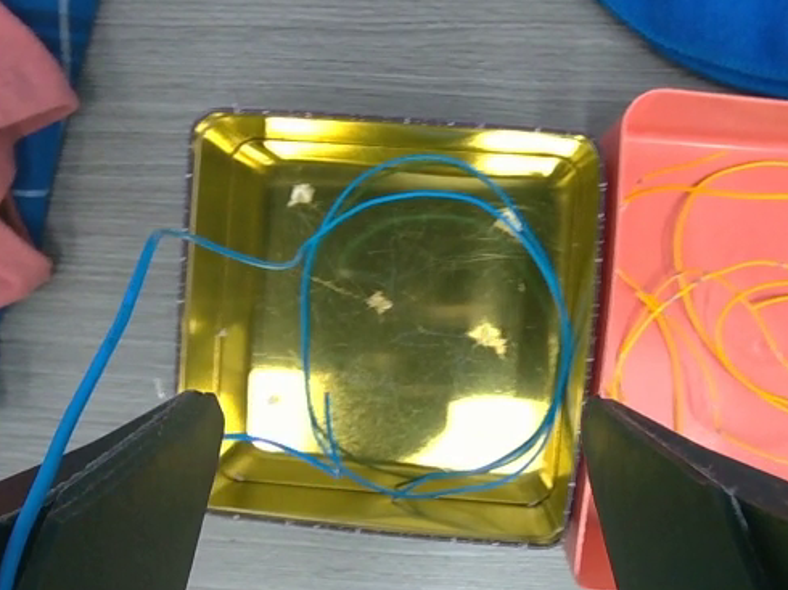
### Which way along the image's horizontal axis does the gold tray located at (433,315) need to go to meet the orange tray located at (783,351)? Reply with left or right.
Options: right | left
right

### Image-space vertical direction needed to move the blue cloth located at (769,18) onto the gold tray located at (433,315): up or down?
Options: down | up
down

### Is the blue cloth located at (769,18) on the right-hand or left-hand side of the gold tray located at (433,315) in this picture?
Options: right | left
right

